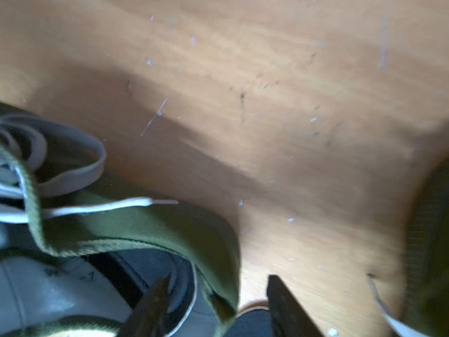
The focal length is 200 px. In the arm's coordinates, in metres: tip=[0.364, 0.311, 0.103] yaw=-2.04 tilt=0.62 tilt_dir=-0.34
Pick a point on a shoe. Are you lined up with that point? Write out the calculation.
Shoe: pixel (14, 192)
Going straight down, the gripper lands at: (220, 247)
Gap right in the image ~ -0.097 m
Gap up in the image ~ 0.039 m
Image right, in the arm's axes = (cos(yaw), sin(yaw)) = (cos(-2.04), sin(-2.04)) = (-0.452, -0.892)
Image up, in the arm's axes = (-sin(yaw), cos(yaw)) = (0.892, -0.452)
Move = gap right * image right + gap up * image up = -0.097 * (-0.452, -0.892) + 0.039 * (0.892, -0.452) = (0.079, 0.069) m
Goal = tip + move = (0.364, 0.311) + (0.079, 0.069) = (0.443, 0.380) m
Distance to move = sqrt(0.079**2 + 0.069**2) = 0.105 m
Lined up (within 0.02 m)? 0.105 >= 0.02, so no
